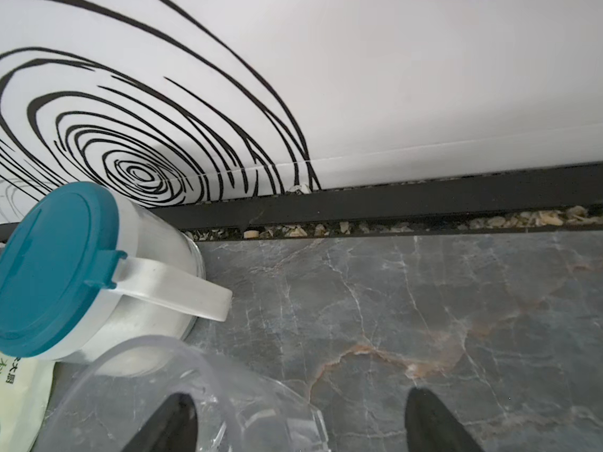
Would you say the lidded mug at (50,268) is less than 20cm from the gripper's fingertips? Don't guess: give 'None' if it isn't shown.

Yes.

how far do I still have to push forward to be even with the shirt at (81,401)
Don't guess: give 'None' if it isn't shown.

None

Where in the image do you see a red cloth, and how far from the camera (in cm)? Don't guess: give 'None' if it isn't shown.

None

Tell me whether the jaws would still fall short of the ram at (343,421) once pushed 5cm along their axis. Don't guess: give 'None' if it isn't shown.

None

